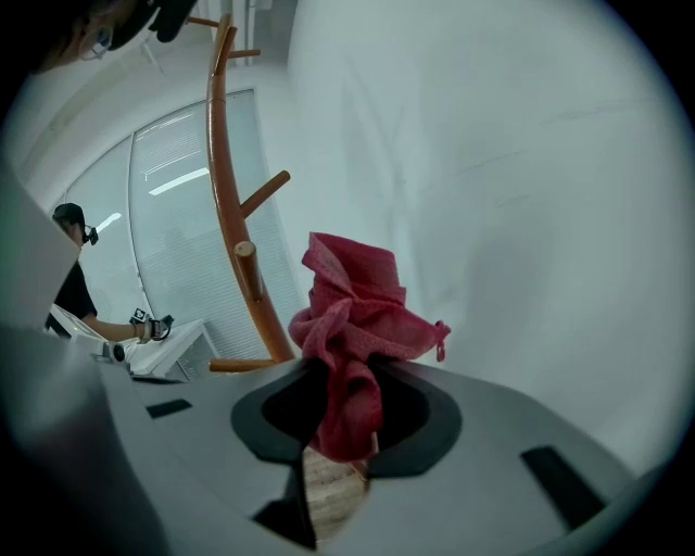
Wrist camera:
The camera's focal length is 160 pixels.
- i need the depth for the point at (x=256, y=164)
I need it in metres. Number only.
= 0.779
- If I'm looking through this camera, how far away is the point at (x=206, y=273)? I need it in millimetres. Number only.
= 738
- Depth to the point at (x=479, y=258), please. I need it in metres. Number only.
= 0.239
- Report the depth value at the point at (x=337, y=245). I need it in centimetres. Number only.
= 10.5
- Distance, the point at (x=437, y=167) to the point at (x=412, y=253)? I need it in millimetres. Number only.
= 189
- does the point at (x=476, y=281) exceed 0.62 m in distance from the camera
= Nope
